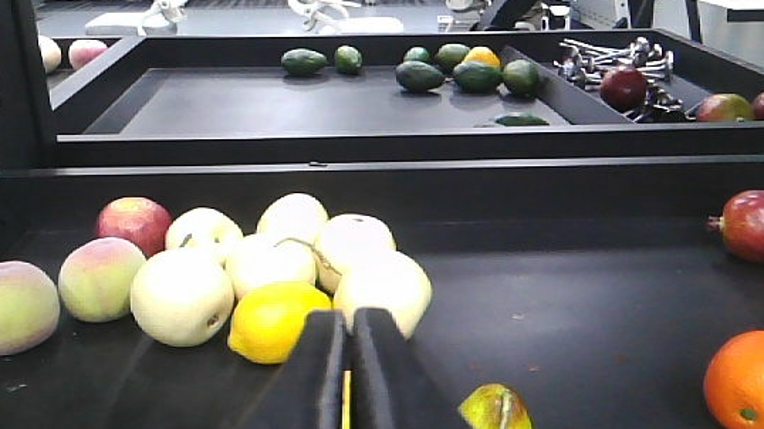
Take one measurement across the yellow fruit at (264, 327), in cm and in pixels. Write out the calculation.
Real size ≈ 7.6 cm
Opposite edges: (242, 354), (302, 283)
Size in pixels = √((302 - 242)² + (354 - 283)²) = 93 px
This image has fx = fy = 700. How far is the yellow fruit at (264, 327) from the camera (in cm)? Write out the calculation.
Depth = focal length × real size / size in pixels = 700 × 7.6 / 93 = 57.2 cm
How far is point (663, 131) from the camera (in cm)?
91.7
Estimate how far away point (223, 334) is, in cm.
63.4
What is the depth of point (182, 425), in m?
0.525
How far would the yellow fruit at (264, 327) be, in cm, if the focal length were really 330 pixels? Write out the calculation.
Depth = focal length × real size / size in pixels = 330 × 7.6 / 93 = 27.0 cm
